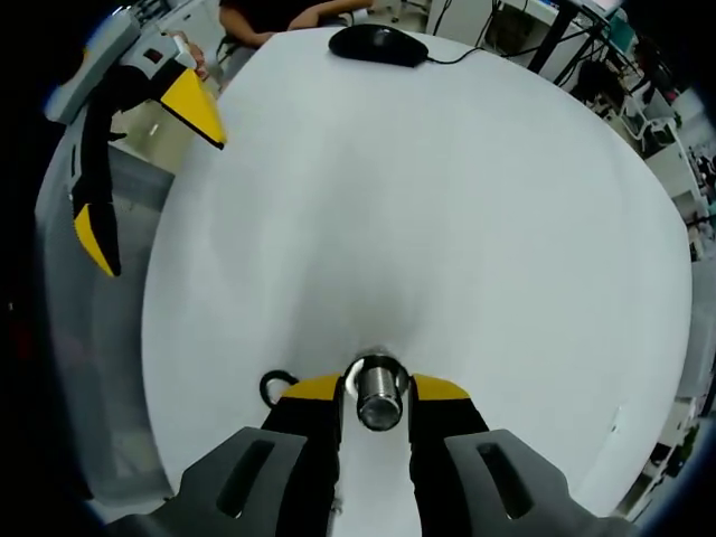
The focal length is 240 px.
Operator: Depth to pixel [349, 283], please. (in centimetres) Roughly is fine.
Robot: It's about 15 centimetres away.
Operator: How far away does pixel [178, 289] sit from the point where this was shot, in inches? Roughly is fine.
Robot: 6 inches from the camera.
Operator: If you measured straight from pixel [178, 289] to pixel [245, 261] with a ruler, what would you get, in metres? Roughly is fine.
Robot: Around 0.08 metres, point to point.
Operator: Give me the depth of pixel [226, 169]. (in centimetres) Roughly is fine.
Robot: I'd say 17 centimetres.
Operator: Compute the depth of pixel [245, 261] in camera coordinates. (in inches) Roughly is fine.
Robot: Looks like 6 inches.
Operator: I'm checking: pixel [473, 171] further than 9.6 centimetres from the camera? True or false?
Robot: True.
